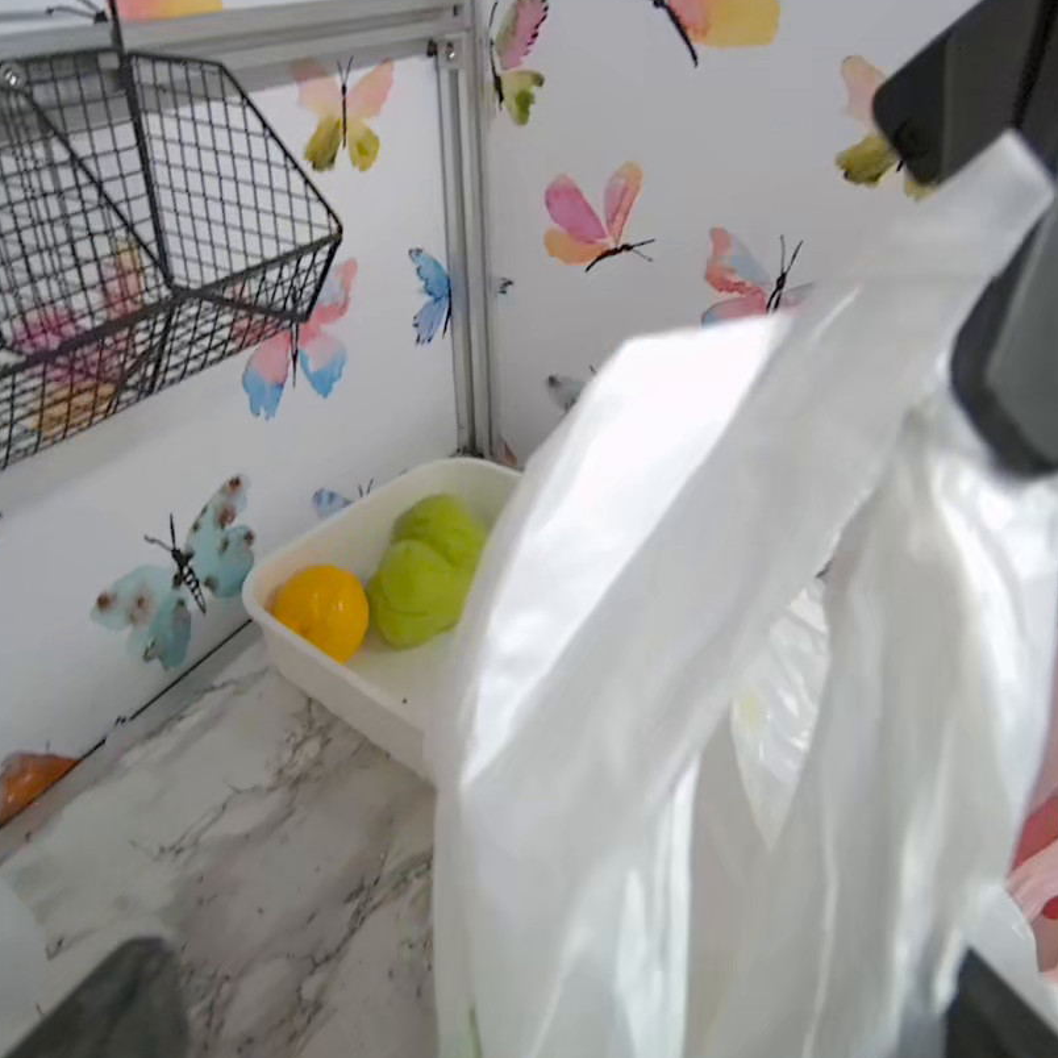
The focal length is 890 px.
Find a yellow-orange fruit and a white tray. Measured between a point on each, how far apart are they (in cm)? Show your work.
Yellow-orange fruit: pixel (324, 608), depth ~ 61.1 cm
White tray: pixel (334, 694), depth ~ 57.6 cm
Difference across the image ~ 4.9 cm
Depth difference = 61.1 - 57.6 = 3.5 cm
Total distance = sqrt(difference across the image**2 + depth difference**2) = sqrt(4.9**2 + 3.5**2) = 6.0 cm
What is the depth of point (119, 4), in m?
0.521
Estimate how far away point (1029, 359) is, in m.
0.089
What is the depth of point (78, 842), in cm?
53.1
